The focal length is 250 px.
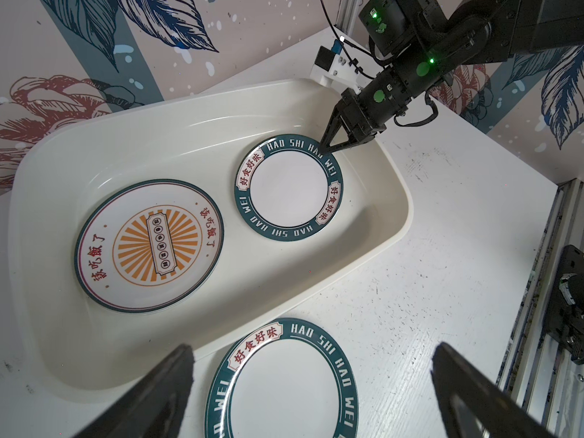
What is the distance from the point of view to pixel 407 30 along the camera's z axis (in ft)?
0.924

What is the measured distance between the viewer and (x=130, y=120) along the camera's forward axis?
1.224 ft

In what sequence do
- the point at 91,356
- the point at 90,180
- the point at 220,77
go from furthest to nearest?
1. the point at 220,77
2. the point at 90,180
3. the point at 91,356

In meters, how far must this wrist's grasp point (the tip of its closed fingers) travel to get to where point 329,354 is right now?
0.267

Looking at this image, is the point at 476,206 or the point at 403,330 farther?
the point at 476,206

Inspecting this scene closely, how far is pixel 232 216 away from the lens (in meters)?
0.406

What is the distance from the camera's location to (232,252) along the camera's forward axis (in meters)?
0.384

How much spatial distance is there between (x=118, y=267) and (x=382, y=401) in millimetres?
384

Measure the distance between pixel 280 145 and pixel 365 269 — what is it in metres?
0.256

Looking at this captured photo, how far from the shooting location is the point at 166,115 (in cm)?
39.3

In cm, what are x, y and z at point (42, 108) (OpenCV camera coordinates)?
(-35.4, -14.8, 38.0)

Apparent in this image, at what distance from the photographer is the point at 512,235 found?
0.454m

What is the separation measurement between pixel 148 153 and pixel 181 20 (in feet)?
0.736

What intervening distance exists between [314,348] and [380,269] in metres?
0.156

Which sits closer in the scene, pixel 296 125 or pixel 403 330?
pixel 403 330

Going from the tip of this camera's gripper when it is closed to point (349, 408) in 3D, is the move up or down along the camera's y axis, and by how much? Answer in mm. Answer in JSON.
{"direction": "down", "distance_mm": 171}

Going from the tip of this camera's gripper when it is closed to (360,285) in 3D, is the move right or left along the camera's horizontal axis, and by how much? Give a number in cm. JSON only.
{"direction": "right", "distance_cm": 10.2}

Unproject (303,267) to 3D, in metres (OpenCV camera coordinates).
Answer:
(0.019, 0.070, 0.384)

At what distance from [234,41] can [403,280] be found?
555 millimetres

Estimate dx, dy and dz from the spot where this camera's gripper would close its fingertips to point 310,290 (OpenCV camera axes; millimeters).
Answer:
(15, 27, 188)

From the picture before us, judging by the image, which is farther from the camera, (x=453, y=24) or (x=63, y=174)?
(x=63, y=174)

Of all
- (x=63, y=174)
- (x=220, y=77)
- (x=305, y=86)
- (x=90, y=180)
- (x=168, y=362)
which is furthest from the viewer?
(x=220, y=77)

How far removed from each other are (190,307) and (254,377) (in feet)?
0.396

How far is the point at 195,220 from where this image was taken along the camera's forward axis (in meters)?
0.381

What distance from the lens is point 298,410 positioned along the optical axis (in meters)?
0.308

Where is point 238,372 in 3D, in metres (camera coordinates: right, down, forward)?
(-0.064, 0.177, 0.315)

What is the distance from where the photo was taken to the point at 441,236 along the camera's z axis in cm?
43.6
